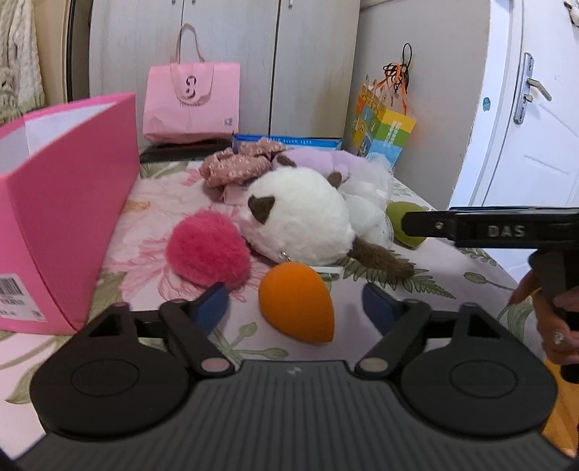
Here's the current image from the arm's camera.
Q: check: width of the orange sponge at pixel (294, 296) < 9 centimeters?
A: Yes
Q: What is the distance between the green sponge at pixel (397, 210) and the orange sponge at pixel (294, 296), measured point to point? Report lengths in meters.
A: 0.147 meters
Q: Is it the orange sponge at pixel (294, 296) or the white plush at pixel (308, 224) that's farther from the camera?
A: The white plush
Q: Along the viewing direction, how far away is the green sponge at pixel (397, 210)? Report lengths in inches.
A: 9.5 inches
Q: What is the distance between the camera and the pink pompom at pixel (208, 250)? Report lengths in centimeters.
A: 16.4 centimeters
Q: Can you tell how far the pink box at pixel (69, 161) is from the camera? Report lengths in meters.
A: 0.121 meters
